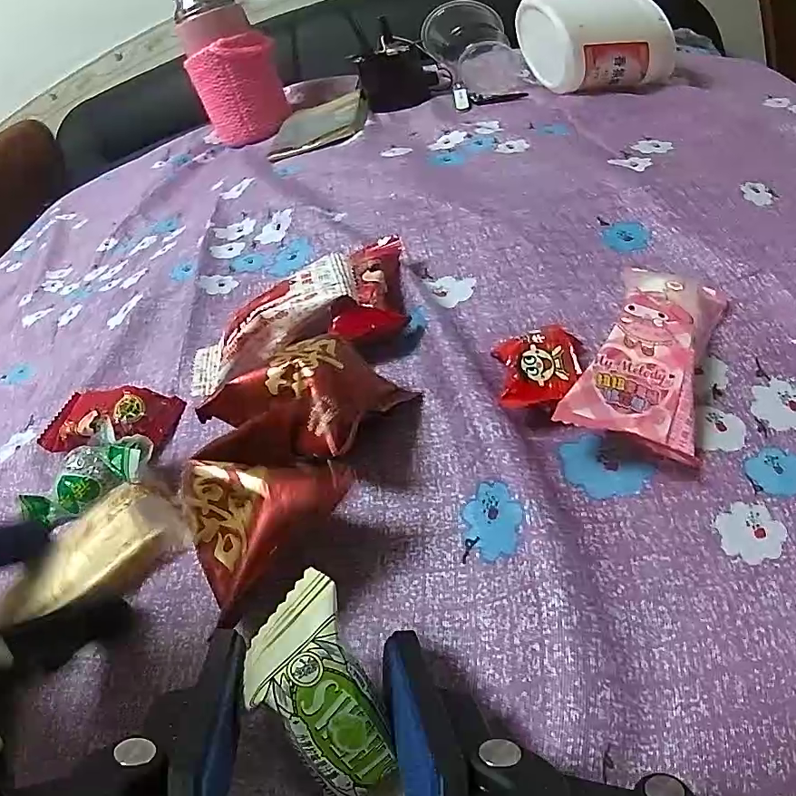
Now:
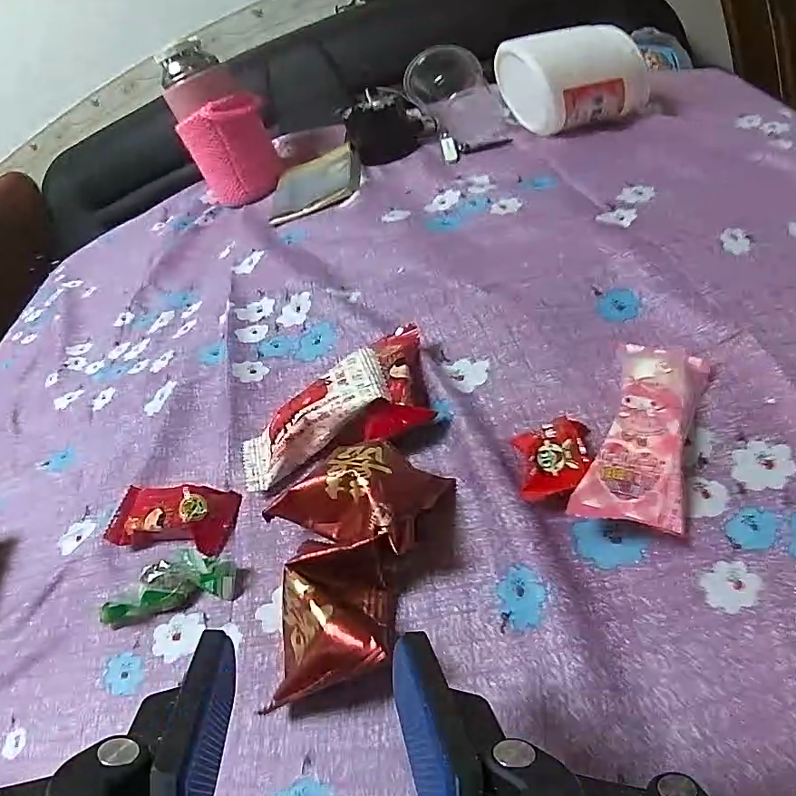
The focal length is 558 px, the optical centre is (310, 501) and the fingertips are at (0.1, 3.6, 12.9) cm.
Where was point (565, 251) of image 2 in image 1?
[571, 186]
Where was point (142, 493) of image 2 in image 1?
[83, 397]
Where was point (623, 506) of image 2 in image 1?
[622, 421]
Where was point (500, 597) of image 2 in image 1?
[466, 520]
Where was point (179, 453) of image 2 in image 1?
[131, 363]
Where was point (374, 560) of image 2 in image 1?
[310, 464]
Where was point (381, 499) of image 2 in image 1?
[325, 394]
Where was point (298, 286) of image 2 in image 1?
[281, 204]
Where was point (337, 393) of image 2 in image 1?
[299, 291]
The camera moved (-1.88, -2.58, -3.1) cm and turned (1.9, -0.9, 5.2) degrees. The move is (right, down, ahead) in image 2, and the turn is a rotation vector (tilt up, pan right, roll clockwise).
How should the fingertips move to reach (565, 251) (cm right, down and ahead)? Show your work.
In image 1: (571, 186)
Lens distortion: too large to triangulate
Estimated depth ≈ 25.9 cm
Right of the camera ≈ 13.9 cm
Down from the camera ≈ -13.6 cm
Offset = (right, down, depth) - fingertips = (13.9, -13.6, 25.9) - (0.1, 3.6, 12.9) = (13.8, -17.2, 13.0) cm
Between the fingers? no
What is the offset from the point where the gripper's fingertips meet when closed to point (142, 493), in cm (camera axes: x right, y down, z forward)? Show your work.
In image 1: (83, 397)
Lens distortion: too large to triangulate
Estimated depth ≈ 26.8 cm
Right of the camera ≈ -8.3 cm
Down from the camera ≈ -0.4 cm
Offset = (right, down, depth) - fingertips = (-8.3, -0.4, 26.8) - (0.1, 3.6, 12.9) = (-8.4, -4.0, 13.9) cm
Between the fingers? no
